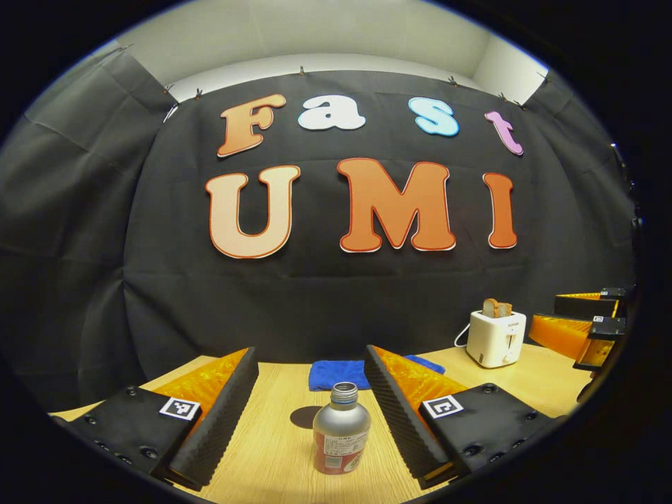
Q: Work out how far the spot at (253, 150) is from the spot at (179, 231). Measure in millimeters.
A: I'd say 354mm.
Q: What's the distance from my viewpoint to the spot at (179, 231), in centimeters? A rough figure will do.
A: 54cm, roughly.
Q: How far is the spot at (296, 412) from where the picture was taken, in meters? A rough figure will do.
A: The depth is 0.32m.
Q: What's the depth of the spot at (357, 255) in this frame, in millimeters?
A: Estimated at 576mm.
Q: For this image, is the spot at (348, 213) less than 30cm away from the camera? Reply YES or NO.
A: NO.
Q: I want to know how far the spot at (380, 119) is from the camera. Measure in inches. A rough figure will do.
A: The camera is 24in from the spot at (380, 119).
